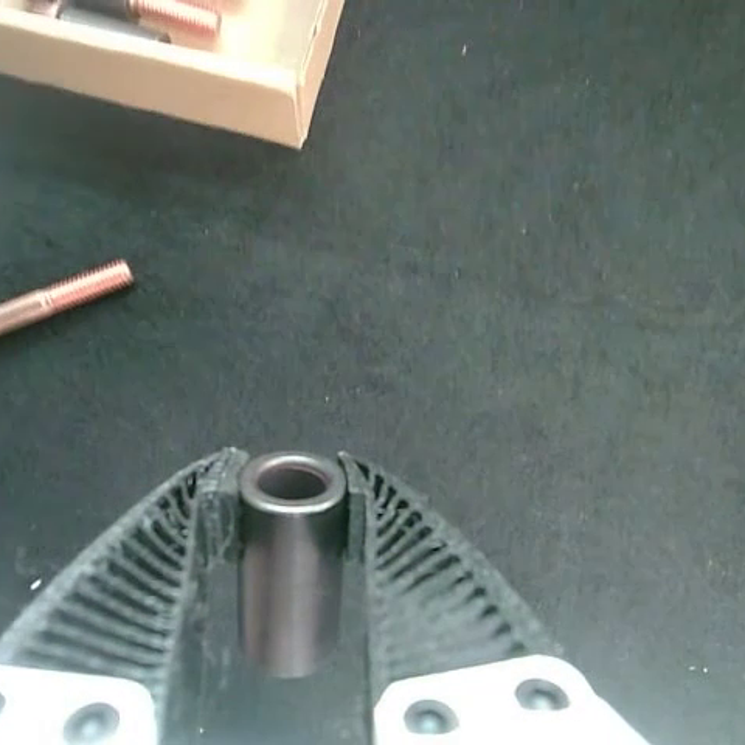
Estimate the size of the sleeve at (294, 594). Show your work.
True span ≈ 4.3 cm
Edge pixels: (294, 452), (294, 677)
Span in pixels = 677 - 452 = 225 px
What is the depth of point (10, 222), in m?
0.247
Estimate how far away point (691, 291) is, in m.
0.244
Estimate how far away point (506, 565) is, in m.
0.233
